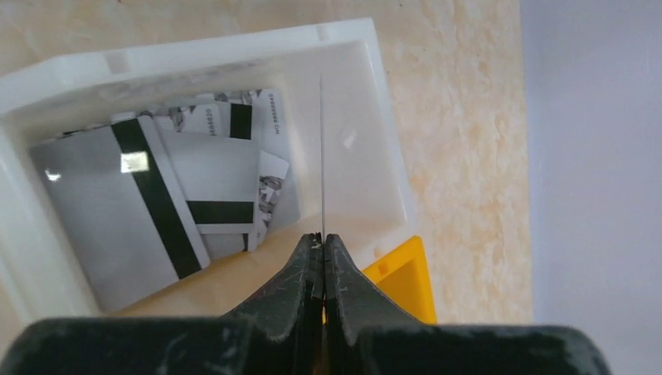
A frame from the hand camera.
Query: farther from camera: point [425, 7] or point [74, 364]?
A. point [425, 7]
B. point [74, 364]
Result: A. point [425, 7]
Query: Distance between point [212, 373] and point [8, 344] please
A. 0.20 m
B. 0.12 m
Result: A. 0.20 m
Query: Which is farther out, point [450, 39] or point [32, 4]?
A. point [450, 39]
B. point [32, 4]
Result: A. point [450, 39]
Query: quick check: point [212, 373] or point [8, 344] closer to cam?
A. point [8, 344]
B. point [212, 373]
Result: B. point [212, 373]
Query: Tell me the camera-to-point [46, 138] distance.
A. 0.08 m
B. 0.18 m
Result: B. 0.18 m
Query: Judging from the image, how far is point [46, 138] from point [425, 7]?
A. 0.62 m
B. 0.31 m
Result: B. 0.31 m
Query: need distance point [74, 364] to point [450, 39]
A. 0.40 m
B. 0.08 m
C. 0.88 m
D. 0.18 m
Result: A. 0.40 m
